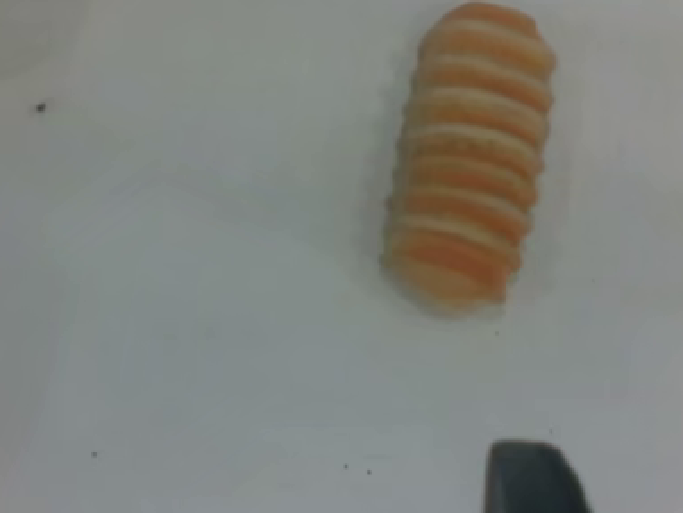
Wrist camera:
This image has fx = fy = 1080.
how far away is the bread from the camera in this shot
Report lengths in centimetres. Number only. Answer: 48.4
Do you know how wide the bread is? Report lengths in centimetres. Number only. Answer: 6.5
